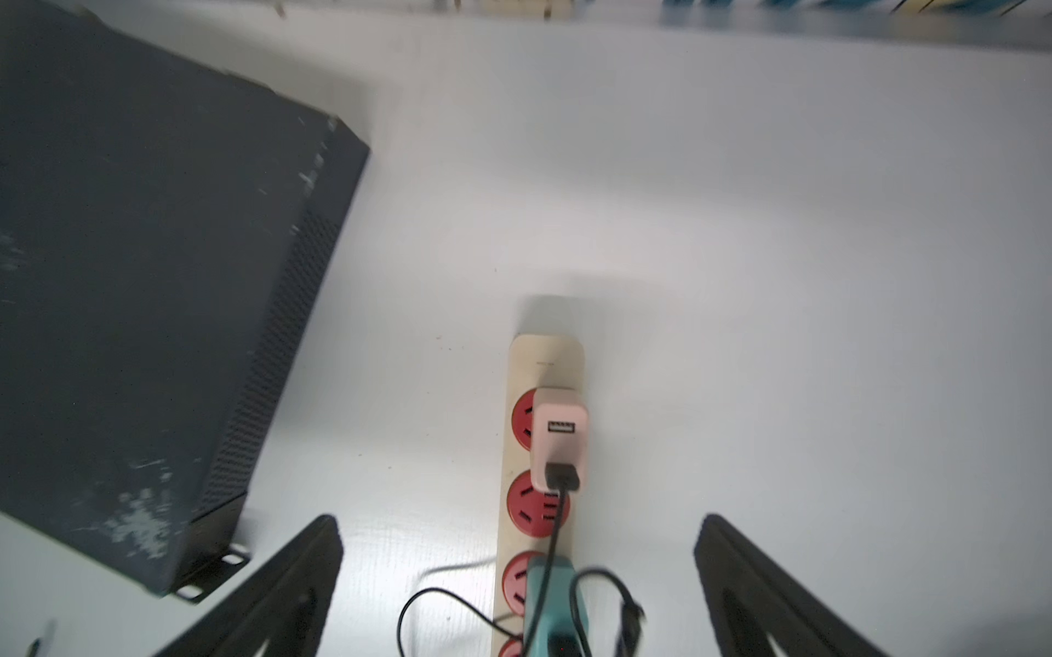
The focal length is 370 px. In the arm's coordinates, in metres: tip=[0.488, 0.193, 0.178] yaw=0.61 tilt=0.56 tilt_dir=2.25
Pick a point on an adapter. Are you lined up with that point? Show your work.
Adapter: pixel (560, 414)
Going straight down, the gripper lands at: (526, 455)
Offset right in the image ≈ 0.015 m
Offset up in the image ≈ 0.019 m
Image right, in the arm's axes = (cos(yaw), sin(yaw)) = (cos(0.61), sin(0.61)) = (0.820, 0.573)
Image up, in the arm's axes = (-sin(yaw), cos(yaw)) = (-0.573, 0.820)
Move = offset right · image right + offset up · image up = 0.015 · (0.820, 0.573) + 0.019 · (-0.573, 0.820) = (0.001, 0.024) m
Target = tip + move = (0.488, 0.193) + (0.001, 0.024) = (0.489, 0.217) m
Distance to move = √(0.001² + 0.024²) = 0.024 m
Lined up (within 0.02 m)? 0.024 ≥ 0.02, so no
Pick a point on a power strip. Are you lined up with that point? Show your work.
Power strip: pixel (545, 359)
Going straight down, the gripper lands at: (526, 455)
Offset right in the image ≈ 0.010 m
Offset up in the image ≈ 0.042 m
Image right, in the arm's axes = (cos(yaw), sin(yaw)) = (cos(0.61), sin(0.61)) = (0.820, 0.573)
Image up, in the arm's axes = (-sin(yaw), cos(yaw)) = (-0.573, 0.820)
Move = offset right · image right + offset up · image up = 0.010 · (0.820, 0.573) + 0.042 · (-0.573, 0.820) = (-0.016, 0.040) m
Target = tip + move = (0.488, 0.193) + (-0.016, 0.040) = (0.472, 0.233) m
Distance to move = √((-0.016)² + 0.040²) = 0.043 m
Lined up (within 0.02 m)? 0.043 ≥ 0.02, so no
